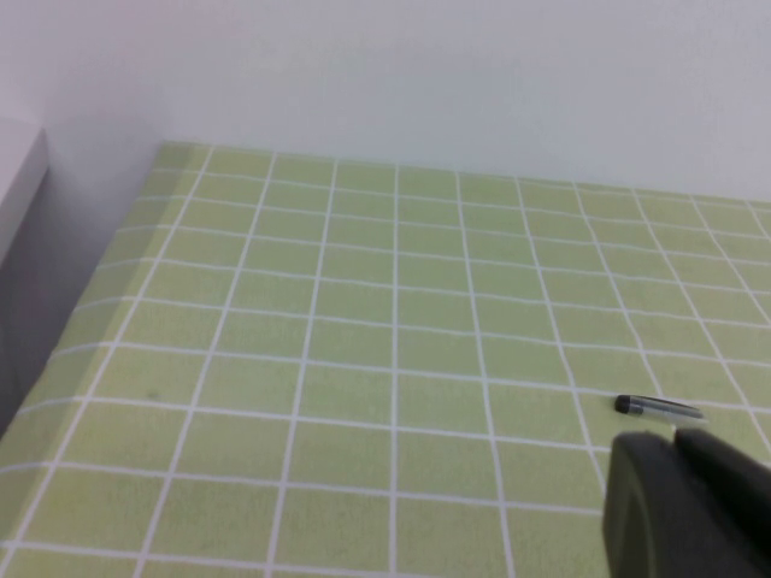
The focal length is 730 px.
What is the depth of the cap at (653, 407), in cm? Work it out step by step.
True size: about 5.0 cm
Edges: (614, 402), (703, 415)
Apparent size = sqrt((703 - 614)^2 + (415 - 402)^2) = 90 px
Distance = focal length * true size / apparent size = 730 * 5.0 / 90 = 40.6 cm
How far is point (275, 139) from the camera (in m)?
0.580
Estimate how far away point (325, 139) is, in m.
0.581
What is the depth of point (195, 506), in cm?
31.9
